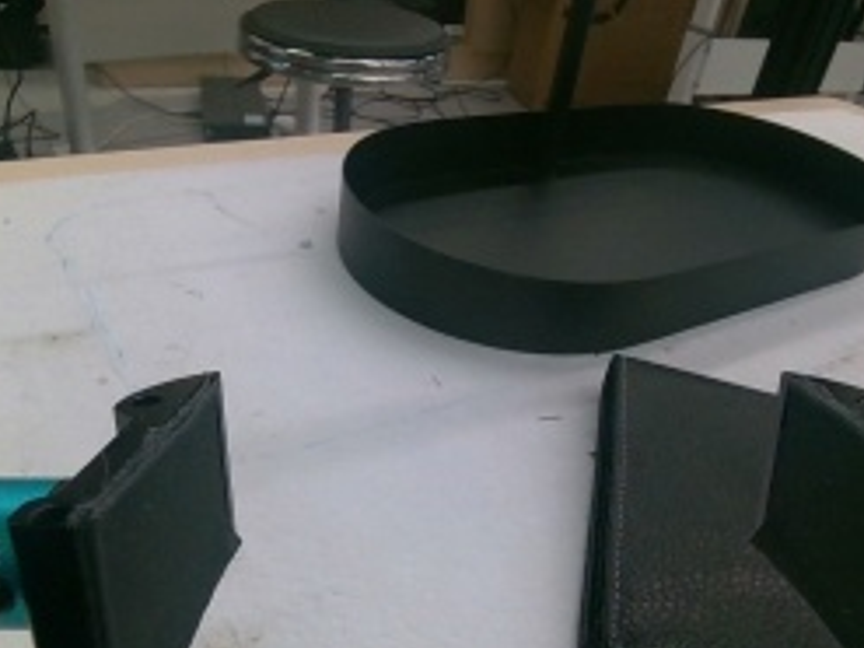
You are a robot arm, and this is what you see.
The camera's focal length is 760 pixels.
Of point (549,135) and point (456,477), point (456,477) is lower.
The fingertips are 0.073 meters off the tabletop.
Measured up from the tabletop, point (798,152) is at 0.023 meters.
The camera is 0.148 meters above the tabletop.
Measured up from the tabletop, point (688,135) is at 0.018 meters.
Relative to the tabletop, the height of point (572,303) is 0.021 meters.
